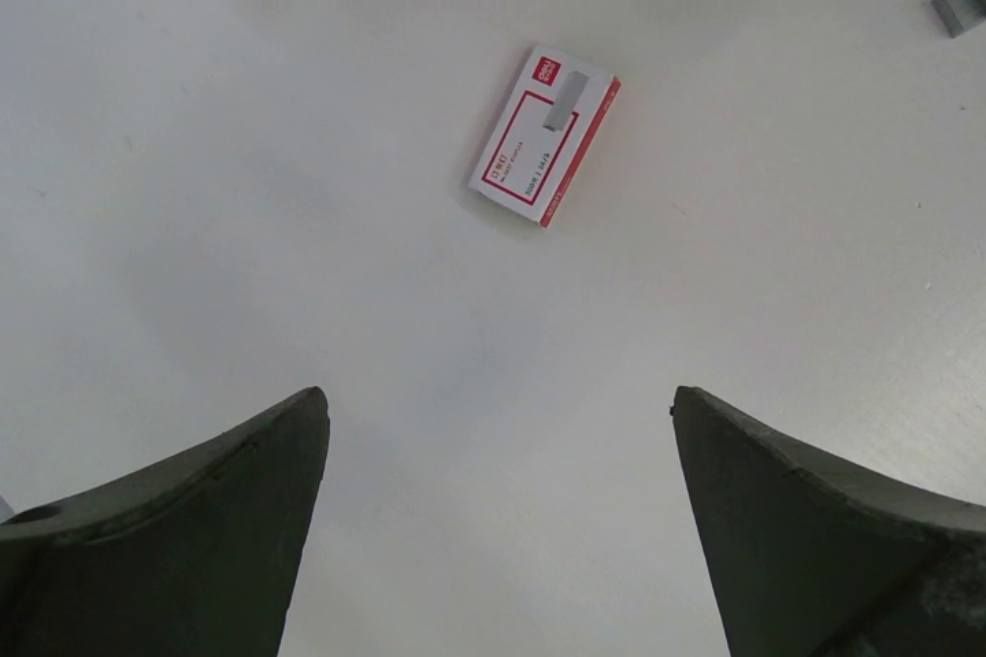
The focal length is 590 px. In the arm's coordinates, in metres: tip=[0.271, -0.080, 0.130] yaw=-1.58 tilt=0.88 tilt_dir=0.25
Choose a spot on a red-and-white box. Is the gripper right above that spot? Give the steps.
Red-and-white box: pixel (566, 89)
Spot straight below the gripper: (583, 361)
Error right in the image ≈ -0.005 m
Error up in the image ≈ 0.117 m
Image right, in the arm's axes = (cos(yaw), sin(yaw)) = (cos(-1.58), sin(-1.58)) = (-0.009, -1.000)
Image up, in the arm's axes = (-sin(yaw), cos(yaw)) = (1.000, -0.009)
Move = error right · image right + error up · image up = -0.005 · (-0.009, -1.000) + 0.117 · (1.000, -0.009) = (0.117, 0.004) m
Goal = tip + move = (0.271, -0.080) + (0.117, 0.004) = (0.388, -0.076) m
Length of the move = √(0.117² + 0.004²) = 0.117 m
Lined up (within 0.02 m)? 0.117 ≥ 0.02, so no
